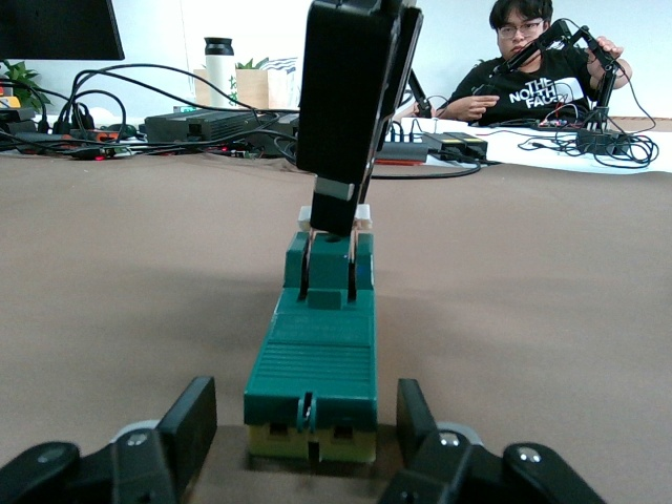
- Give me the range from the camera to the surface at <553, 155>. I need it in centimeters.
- 74.4 centimeters
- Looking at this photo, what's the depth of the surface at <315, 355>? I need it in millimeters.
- 148 millimeters
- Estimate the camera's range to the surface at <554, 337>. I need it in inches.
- 8.2 inches
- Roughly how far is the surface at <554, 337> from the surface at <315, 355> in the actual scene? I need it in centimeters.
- 13.5 centimeters
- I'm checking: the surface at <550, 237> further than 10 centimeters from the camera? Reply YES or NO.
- YES
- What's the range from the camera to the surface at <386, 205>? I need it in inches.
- 16.6 inches
